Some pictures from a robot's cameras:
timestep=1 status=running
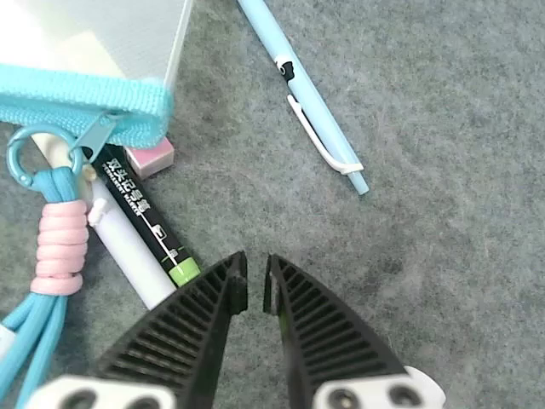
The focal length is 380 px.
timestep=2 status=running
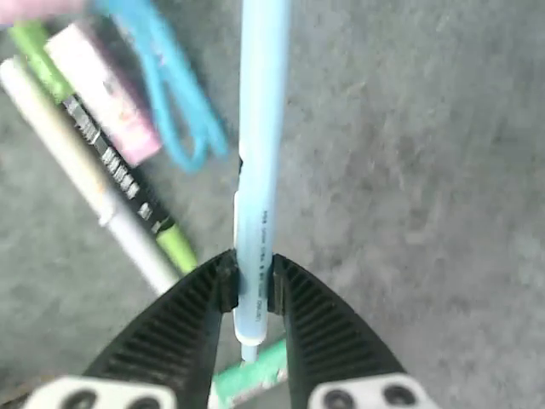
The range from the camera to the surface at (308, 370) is 85 mm.
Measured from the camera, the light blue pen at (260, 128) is 106 mm away.
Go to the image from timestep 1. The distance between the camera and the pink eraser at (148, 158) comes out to 153 mm.
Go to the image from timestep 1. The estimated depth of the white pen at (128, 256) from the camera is 147 mm.
